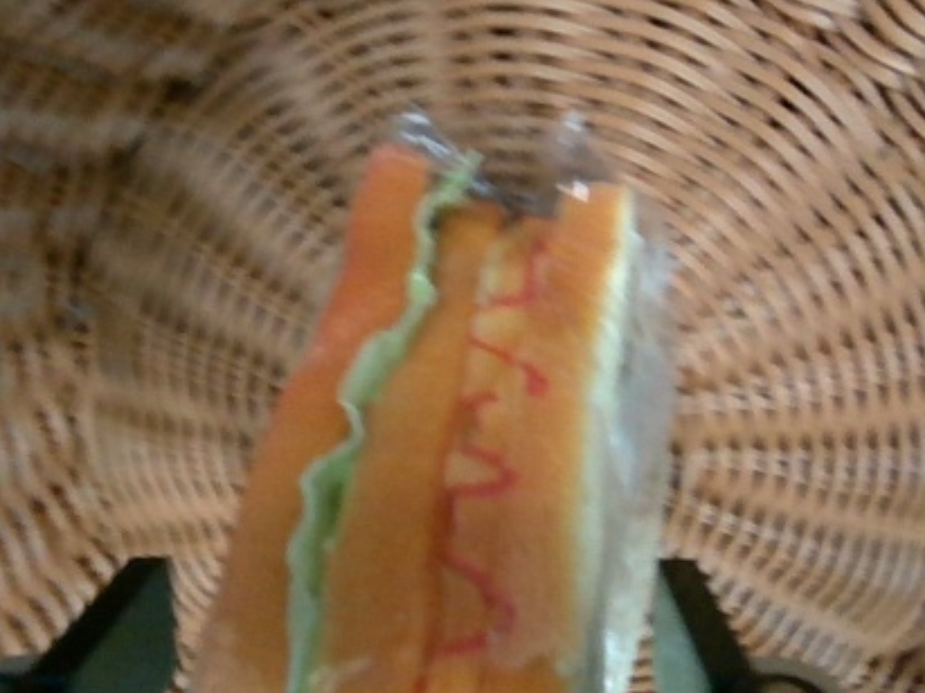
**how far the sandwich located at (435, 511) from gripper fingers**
2.2 inches

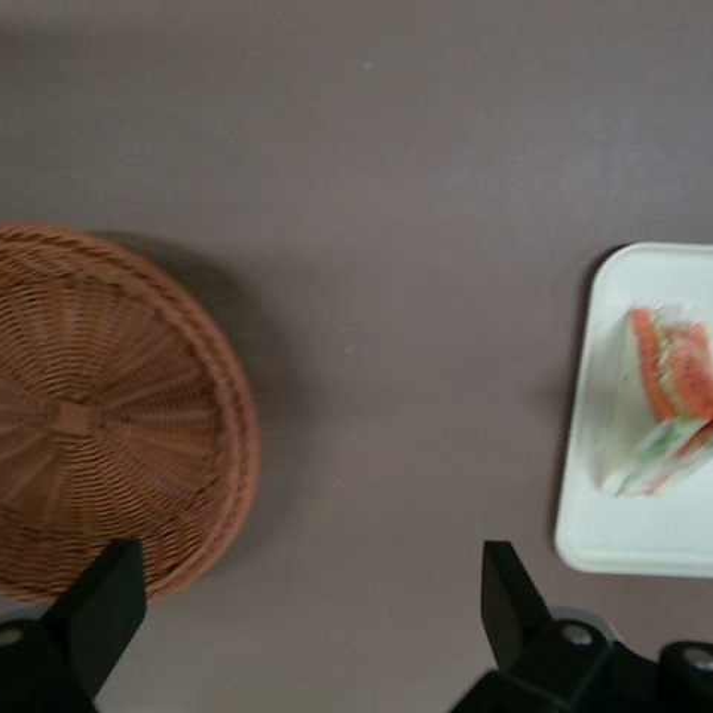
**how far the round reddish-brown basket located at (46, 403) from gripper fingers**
14.4 inches

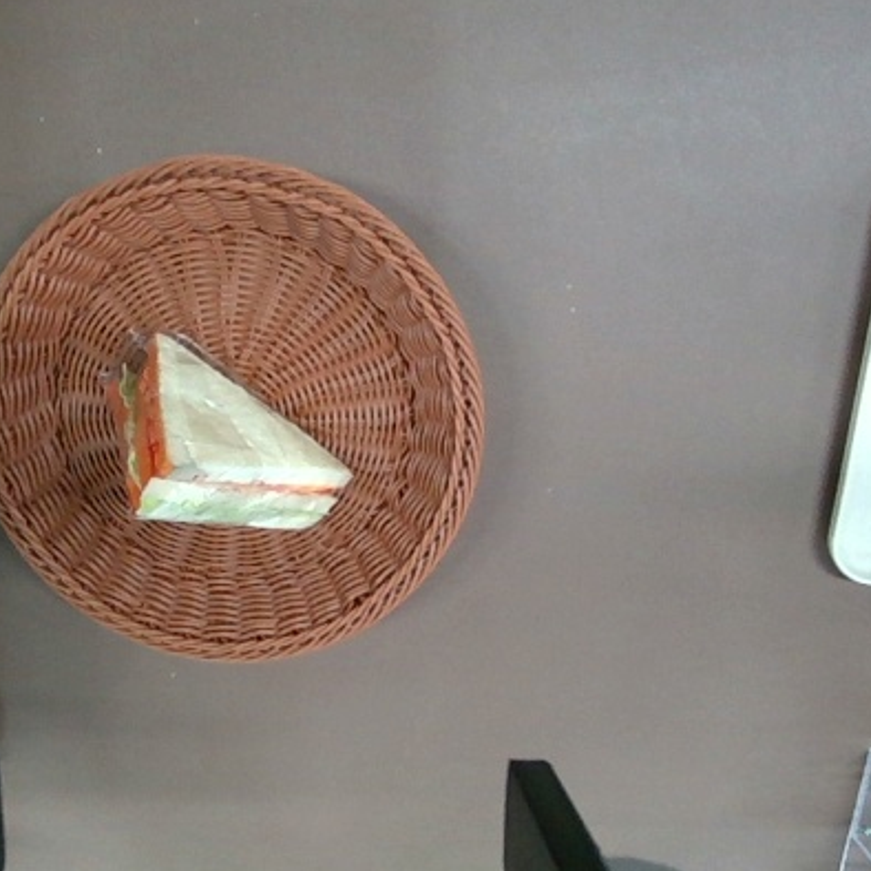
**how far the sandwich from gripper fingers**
11.2 inches

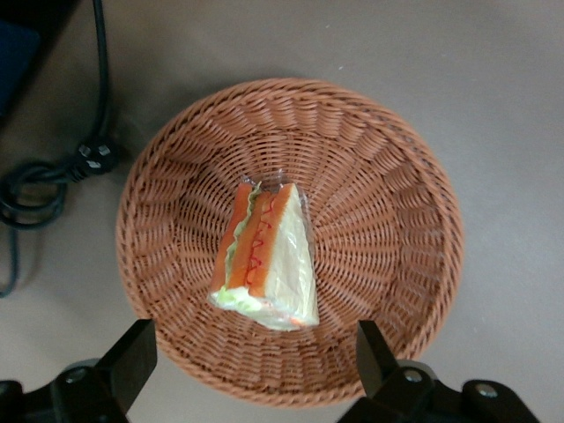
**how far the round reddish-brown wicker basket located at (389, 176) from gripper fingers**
7.6 inches

